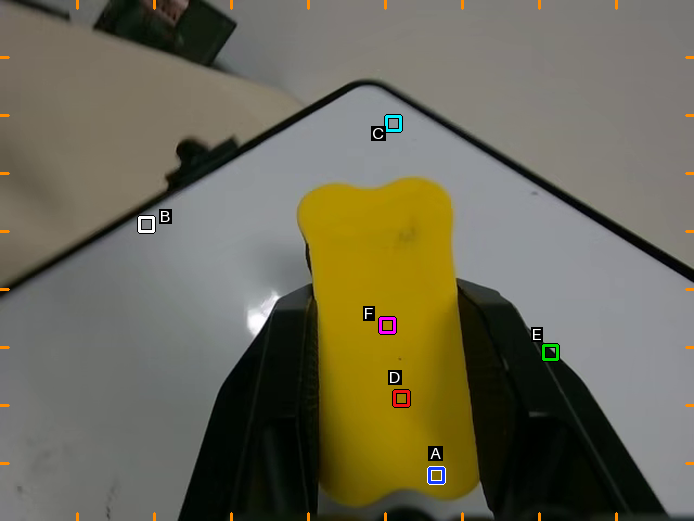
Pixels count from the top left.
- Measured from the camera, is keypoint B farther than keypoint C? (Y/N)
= N
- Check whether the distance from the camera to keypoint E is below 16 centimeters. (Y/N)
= Y
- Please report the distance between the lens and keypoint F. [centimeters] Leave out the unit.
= 8.9
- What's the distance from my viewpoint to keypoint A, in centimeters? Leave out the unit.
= 8.0
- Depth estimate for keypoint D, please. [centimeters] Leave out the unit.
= 8.4
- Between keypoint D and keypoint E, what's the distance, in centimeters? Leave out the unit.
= 2.9
